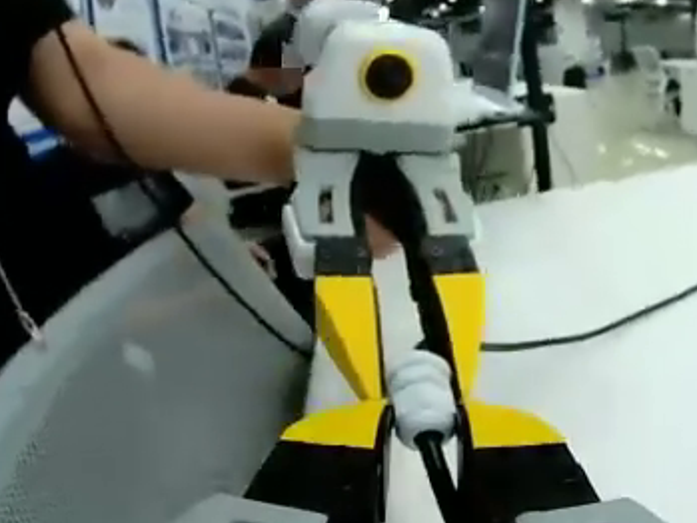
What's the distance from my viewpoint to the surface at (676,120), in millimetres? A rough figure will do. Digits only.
3525

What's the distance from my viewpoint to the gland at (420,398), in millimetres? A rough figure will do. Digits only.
113

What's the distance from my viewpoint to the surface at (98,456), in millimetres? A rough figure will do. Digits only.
186

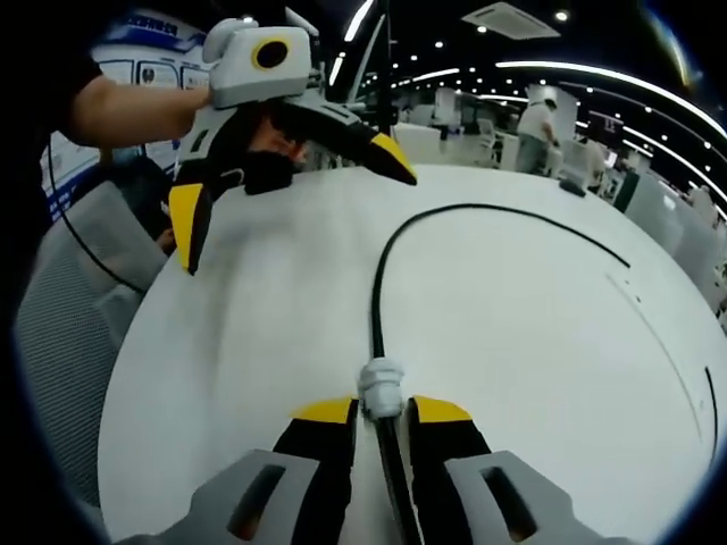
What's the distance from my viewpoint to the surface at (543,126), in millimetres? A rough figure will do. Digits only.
2186

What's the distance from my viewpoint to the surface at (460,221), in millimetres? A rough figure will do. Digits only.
290

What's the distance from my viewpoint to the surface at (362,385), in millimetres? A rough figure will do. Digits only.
114

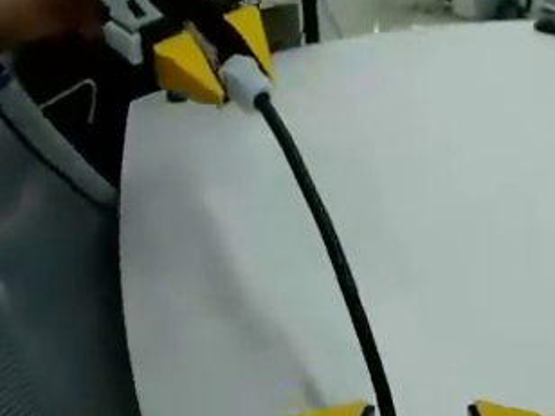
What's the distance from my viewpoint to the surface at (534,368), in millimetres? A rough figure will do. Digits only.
170

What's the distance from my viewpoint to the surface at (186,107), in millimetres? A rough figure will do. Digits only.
558

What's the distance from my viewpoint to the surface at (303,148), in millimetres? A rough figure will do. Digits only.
400

